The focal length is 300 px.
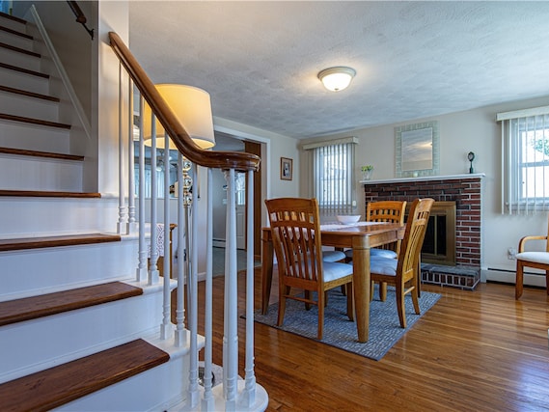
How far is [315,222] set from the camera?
6.79 ft

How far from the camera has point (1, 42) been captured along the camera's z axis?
7.46ft

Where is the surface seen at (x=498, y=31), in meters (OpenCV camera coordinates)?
(1.66, -1.30, 2.19)

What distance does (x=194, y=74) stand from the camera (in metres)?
3.02

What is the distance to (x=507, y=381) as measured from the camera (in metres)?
1.58

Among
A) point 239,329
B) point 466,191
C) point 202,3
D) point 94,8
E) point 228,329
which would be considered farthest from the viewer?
point 466,191

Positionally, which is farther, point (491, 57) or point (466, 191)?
point (466, 191)

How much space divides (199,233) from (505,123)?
4157mm

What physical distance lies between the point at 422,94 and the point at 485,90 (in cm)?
67

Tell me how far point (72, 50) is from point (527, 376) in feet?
10.5

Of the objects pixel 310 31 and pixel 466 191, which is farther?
pixel 466 191

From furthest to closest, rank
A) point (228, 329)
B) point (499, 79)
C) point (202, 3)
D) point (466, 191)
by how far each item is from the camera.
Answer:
1. point (466, 191)
2. point (499, 79)
3. point (202, 3)
4. point (228, 329)

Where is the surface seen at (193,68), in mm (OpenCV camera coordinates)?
(-758, -1299, 2881)

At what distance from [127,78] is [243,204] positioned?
4990 mm

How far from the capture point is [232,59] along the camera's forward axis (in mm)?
2696

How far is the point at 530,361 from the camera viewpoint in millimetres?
1776

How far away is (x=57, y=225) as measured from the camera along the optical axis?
1.44 metres

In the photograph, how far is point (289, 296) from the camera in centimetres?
235

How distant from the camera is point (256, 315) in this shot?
2.64m

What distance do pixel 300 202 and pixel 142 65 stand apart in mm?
2026

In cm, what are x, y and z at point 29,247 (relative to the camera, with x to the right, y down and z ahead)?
(-88, 15, 113)

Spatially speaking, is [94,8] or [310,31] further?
[310,31]

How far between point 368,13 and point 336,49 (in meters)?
0.48
